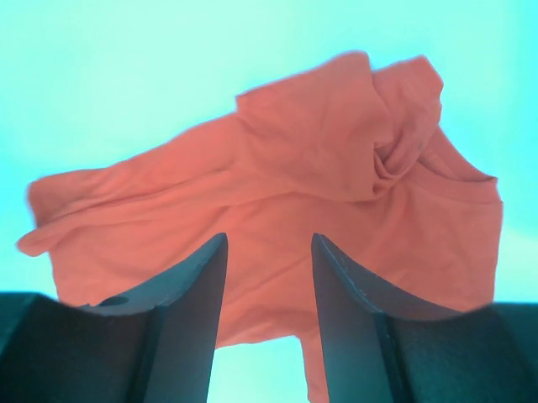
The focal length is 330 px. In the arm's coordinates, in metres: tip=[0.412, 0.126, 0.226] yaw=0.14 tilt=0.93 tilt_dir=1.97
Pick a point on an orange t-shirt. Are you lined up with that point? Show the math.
Orange t-shirt: pixel (334, 150)
Where the gripper would land if lowered straight down: (337, 215)
Error right in the image: about 0.001 m
Error up in the image: about 0.072 m
Image right, in the arm's axes = (cos(yaw), sin(yaw)) = (cos(0.14), sin(0.14)) = (0.990, 0.140)
Image up, in the arm's axes = (-sin(yaw), cos(yaw)) = (-0.140, 0.990)
Move = error right * image right + error up * image up = 0.001 * (0.990, 0.140) + 0.072 * (-0.140, 0.990) = (-0.009, 0.071) m
New position = tip + move = (0.412, 0.126) + (-0.009, 0.071) = (0.403, 0.197) m
Distance to move = sqrt((-0.009)^2 + 0.071^2) = 0.072 m
Lined up (within 0.02 m)? 0.072 >= 0.02, so no
